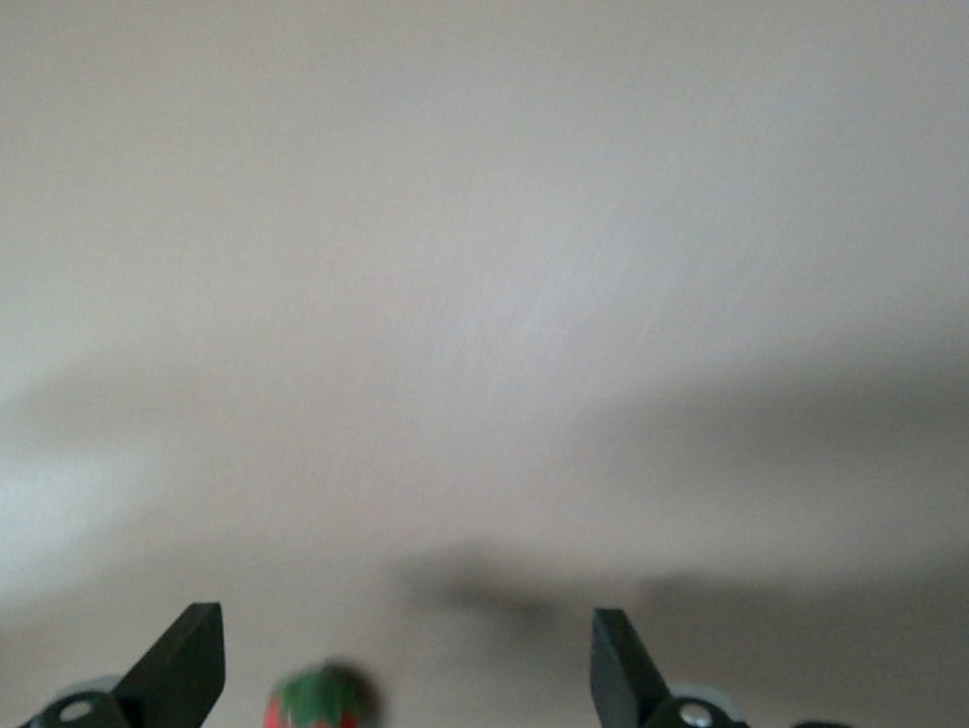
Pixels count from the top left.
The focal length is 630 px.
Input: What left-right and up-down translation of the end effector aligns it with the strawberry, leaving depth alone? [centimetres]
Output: 3.6 cm left / 5.3 cm down
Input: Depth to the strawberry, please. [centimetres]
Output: 21.2 cm
